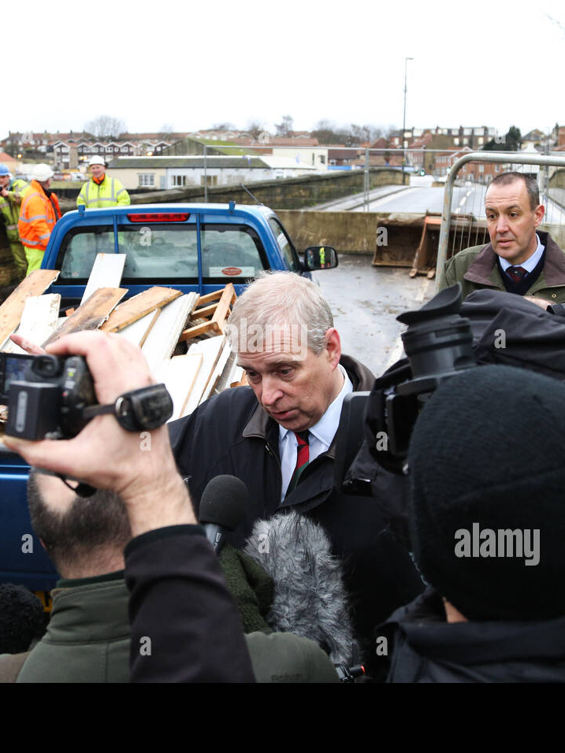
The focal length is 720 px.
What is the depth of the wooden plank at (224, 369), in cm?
431.6
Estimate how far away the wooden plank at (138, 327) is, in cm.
453.9
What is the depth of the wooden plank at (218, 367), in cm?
426.6
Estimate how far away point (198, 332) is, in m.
4.725
